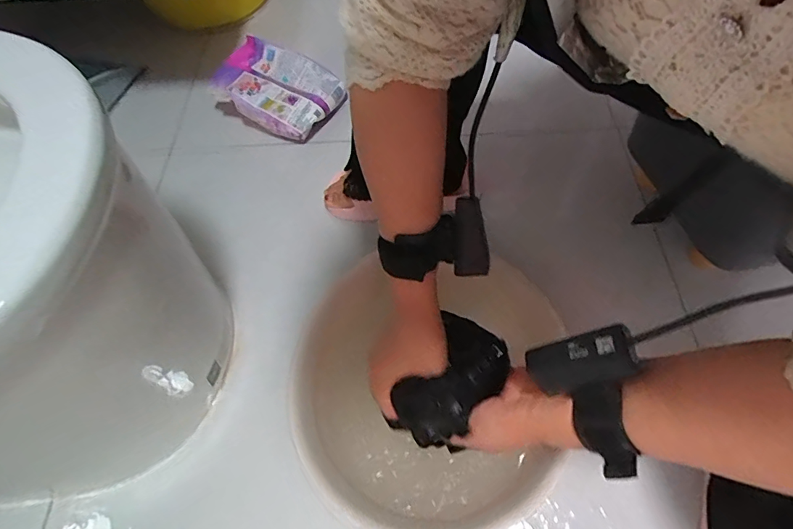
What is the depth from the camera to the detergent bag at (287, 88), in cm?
79.8
